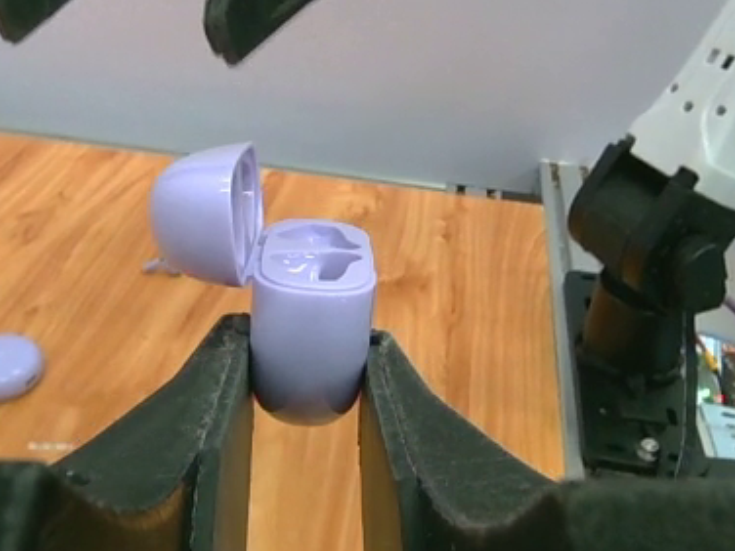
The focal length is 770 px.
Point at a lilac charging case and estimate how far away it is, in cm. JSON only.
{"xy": [309, 272], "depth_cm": 12.4}
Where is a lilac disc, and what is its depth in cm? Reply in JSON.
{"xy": [0, 366], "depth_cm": 46.9}
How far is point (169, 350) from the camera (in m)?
0.517
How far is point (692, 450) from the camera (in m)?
0.450
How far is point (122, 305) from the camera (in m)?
0.556
